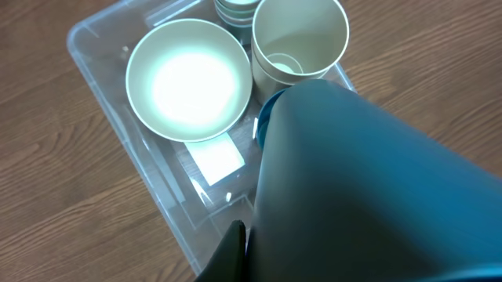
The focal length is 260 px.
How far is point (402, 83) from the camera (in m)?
0.45
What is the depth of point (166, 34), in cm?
35.3
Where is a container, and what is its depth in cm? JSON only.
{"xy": [201, 188], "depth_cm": 42.8}
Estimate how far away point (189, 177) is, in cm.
42.9
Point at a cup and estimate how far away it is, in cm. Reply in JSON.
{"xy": [299, 47], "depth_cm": 33.9}
